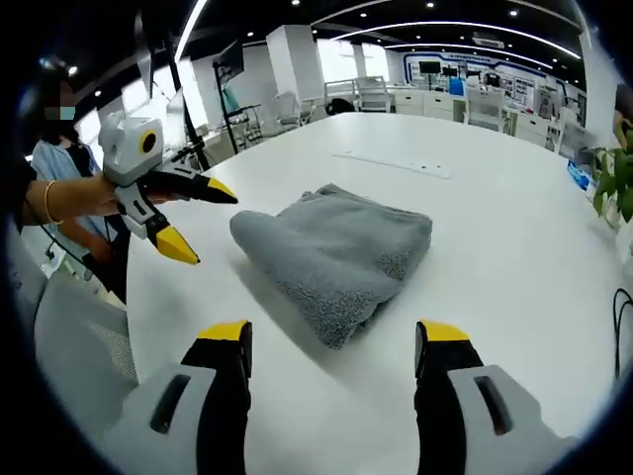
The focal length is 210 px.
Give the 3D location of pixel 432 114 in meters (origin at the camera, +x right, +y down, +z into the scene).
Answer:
(1.277, -1.418, 2.019)

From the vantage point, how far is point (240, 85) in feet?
12.02

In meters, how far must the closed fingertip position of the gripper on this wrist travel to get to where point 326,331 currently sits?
0.02

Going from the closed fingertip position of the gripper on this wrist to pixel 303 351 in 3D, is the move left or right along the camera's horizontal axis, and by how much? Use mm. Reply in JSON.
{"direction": "left", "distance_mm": 32}

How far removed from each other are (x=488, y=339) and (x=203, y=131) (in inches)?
133.95

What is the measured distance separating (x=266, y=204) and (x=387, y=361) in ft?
1.05

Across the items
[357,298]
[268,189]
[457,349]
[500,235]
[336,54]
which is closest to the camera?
[457,349]

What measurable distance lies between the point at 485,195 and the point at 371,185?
0.679ft

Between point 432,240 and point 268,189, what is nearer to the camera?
point 432,240

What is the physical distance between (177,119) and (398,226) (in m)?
0.92

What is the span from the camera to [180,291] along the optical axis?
236mm

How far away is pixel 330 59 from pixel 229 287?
6087 mm

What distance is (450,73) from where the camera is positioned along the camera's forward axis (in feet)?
11.66

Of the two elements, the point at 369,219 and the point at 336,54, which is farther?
the point at 336,54

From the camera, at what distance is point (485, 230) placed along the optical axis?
0.22 meters

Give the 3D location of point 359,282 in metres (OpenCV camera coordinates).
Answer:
(0.025, 0.040, 0.159)

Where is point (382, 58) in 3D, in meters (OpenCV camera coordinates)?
(1.744, -5.463, 4.795)

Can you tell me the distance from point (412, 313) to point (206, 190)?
0.27m

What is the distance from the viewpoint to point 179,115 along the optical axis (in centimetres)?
58.1

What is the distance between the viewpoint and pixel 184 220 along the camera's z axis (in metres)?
0.40

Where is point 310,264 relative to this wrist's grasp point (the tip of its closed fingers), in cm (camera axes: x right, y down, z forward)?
(-2.6, -2.7, 4.7)

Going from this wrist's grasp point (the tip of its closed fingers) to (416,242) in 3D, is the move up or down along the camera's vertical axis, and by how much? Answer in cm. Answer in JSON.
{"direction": "up", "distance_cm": 4.4}

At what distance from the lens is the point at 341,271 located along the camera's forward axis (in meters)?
0.17

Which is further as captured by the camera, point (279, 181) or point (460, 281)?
point (279, 181)

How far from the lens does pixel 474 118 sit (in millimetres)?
1672

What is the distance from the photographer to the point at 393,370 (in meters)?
0.14

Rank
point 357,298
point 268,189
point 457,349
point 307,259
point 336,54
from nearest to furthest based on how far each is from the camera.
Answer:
point 457,349 → point 357,298 → point 307,259 → point 268,189 → point 336,54
